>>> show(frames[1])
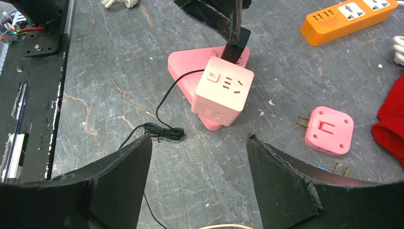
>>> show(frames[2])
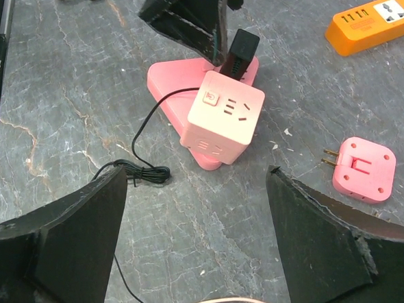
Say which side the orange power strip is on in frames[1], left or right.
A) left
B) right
B
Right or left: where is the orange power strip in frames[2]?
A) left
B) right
B
